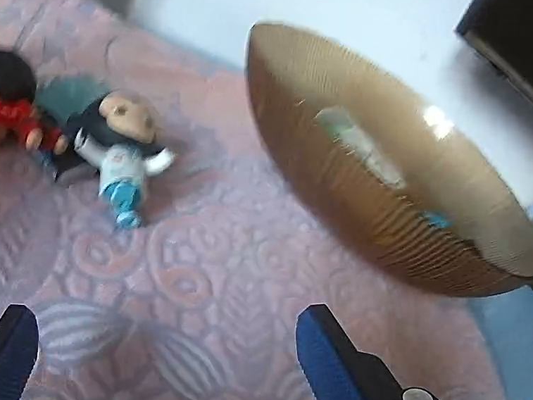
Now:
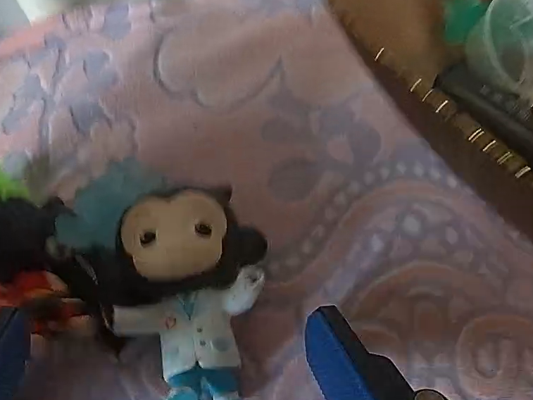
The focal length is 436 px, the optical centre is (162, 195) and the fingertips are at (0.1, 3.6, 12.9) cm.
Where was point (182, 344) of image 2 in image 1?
[124, 170]
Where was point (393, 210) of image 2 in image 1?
[230, 184]
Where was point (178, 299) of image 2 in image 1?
[126, 149]
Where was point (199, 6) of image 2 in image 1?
[141, 36]
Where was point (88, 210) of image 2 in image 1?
[69, 88]
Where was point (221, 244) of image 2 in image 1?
[155, 135]
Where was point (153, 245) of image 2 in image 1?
[121, 116]
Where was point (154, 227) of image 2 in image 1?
[125, 108]
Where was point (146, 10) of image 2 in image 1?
[107, 17]
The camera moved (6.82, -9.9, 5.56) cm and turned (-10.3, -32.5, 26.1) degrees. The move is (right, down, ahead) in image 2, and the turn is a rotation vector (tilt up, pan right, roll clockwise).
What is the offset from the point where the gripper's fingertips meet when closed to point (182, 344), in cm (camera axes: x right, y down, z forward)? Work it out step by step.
Same point in image 1: (124, 170)
Lens distortion: small
With the camera's turn undone = (124, 170) rotated by (10.3, 32.5, -26.1) degrees = (353, 43)
Parallax in y = 43 − 344 = -301 px
Pixels from centre = 43 − 195 = -152 px
Depth = (focal length × move down − pixels from centre × move ahead) / parallax = (436 × (-9.9) − (-152) × 5.56) / (-301) = (-4316.4 − (-845.12)) / (-301) = -3471.28 / (-301) = 11.5 cm
Right of the camera ≈ 0.6 cm
Down from the camera ≈ 4.2 cm
From the fingertips = (right, down, depth) − fingertips = (0.6, 4.2, 11.5) − (0.1, 3.6, 12.9) = (0.5, 0.6, -1.4) cm
Is that point where the fingertips would close? yes
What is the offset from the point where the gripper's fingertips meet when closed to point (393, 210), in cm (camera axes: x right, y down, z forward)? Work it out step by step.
Same point in image 1: (230, 184)
Lens distortion: noticeable, but triangulation still works here
With the camera's turn undone = (230, 184) rotated by (10.3, 32.5, -26.1) degrees = (503, -20)
Parallax in y = -20 − 210 = -230 px
Pixels from centre = -20 − 195 = -215 px
Depth = (focal length × move down − pixels from centre × move ahead) / parallax = (436 × (-9.9) − (-215) × 5.56) / (-230) = (-4316.4 − (-1195.4)) / (-230) = -3121 / (-230) = 13.6 cm
Right of the camera ≈ 8.0 cm
Down from the camera ≈ 0.5 cm
From the fingertips = (right, down, depth) − fingertips = (8.0, 0.5, 13.6) − (0.1, 3.6, 12.9) = (7.9, -3.1, 0.7) cm
Is that point where the fingertips would close? no
